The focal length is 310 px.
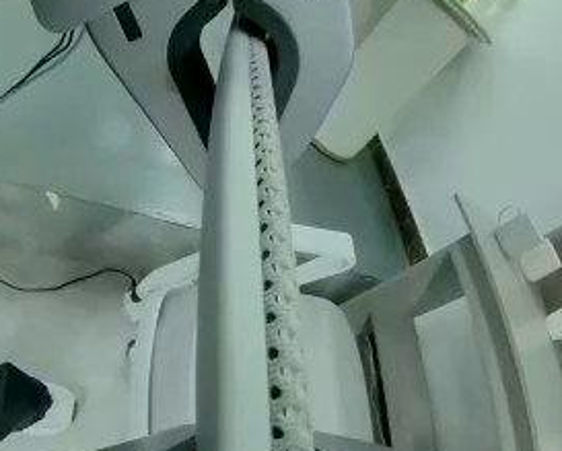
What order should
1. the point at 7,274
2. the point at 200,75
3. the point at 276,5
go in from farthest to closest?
the point at 7,274 > the point at 200,75 > the point at 276,5

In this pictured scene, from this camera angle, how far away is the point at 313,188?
118.3 cm

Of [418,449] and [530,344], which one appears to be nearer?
[530,344]

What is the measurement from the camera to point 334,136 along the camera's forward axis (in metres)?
1.326

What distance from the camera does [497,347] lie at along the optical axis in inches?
19.90

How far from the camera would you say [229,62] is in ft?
0.345

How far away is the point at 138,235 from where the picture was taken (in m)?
0.725

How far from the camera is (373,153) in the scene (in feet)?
5.201

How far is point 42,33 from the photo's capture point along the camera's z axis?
35.09 inches

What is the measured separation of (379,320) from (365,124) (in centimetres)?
79.5

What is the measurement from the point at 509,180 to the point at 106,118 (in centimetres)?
128.8

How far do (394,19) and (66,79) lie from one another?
43.95 inches

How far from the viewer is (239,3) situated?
97mm

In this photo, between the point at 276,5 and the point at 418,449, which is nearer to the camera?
the point at 276,5

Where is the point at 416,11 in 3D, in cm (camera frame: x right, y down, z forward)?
(46.8, -73.9, 95.1)

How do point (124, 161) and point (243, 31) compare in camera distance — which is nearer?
point (243, 31)

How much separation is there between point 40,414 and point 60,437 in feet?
0.270

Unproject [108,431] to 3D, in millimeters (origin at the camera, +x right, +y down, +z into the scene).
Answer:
(-417, 492, 578)

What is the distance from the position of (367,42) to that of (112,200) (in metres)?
1.072

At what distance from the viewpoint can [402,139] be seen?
144.5 cm

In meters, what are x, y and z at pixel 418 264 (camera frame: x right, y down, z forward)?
(0.339, 0.089, 0.731)

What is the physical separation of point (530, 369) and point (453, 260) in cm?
27.5

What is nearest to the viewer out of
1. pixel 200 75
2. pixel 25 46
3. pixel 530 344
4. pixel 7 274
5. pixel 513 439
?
pixel 200 75
